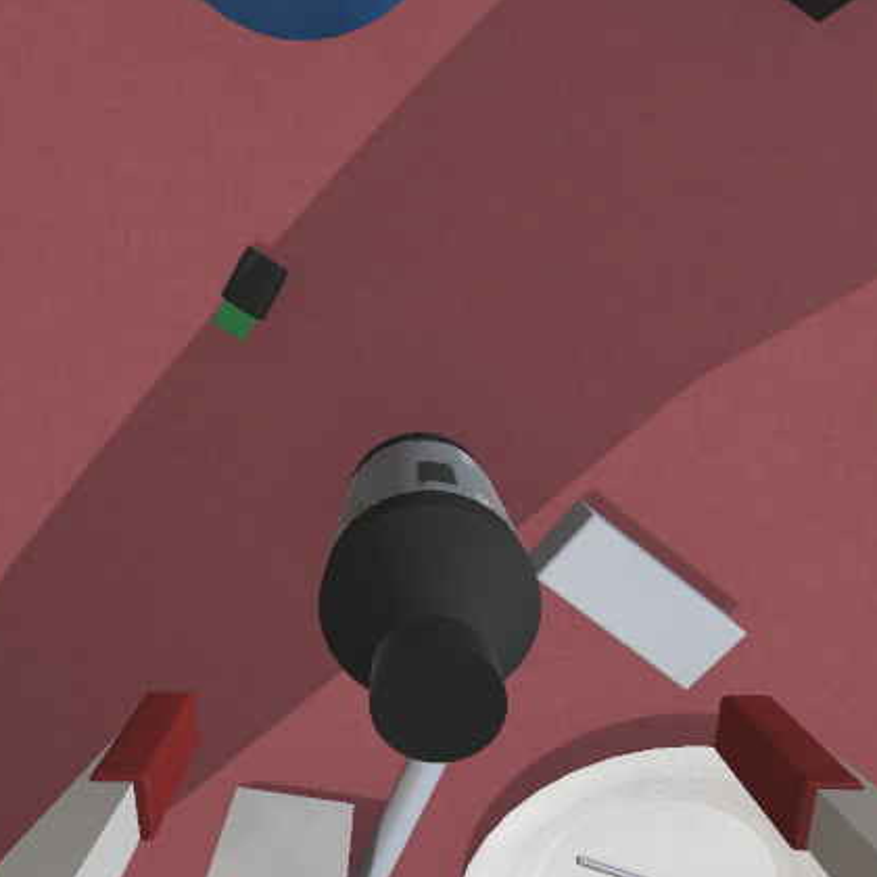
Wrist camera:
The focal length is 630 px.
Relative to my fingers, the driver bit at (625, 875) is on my right.
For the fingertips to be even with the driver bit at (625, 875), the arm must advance 0.169 metres.
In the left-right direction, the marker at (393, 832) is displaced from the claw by 0.009 metres to the left.
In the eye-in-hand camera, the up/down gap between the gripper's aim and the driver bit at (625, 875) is 0.201 metres down.
